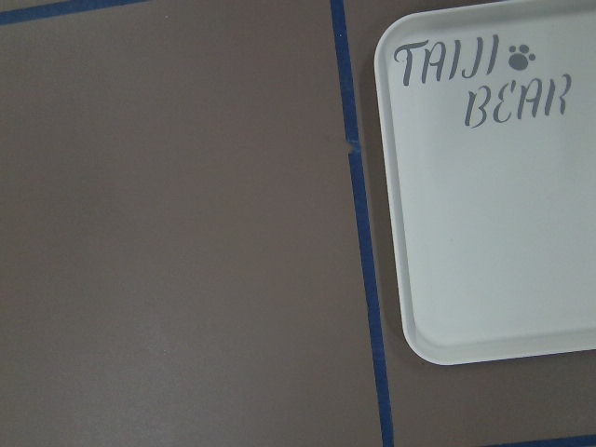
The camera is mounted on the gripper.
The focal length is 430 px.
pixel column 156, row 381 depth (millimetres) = 363
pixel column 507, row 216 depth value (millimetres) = 336
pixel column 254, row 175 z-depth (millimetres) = 342
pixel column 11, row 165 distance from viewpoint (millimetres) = 349
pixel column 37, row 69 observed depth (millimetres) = 341
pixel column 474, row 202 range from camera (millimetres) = 336
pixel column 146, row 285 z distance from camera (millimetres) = 355
